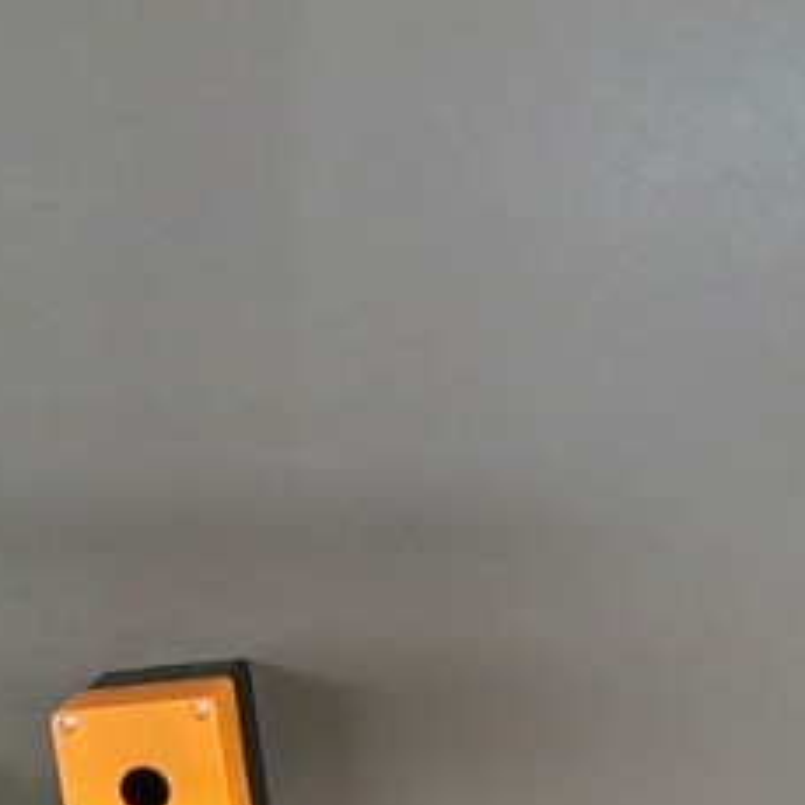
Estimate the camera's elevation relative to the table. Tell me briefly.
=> It's 62.1 centimeters up.
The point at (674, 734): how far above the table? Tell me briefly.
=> Its height is 0.0 centimeters.
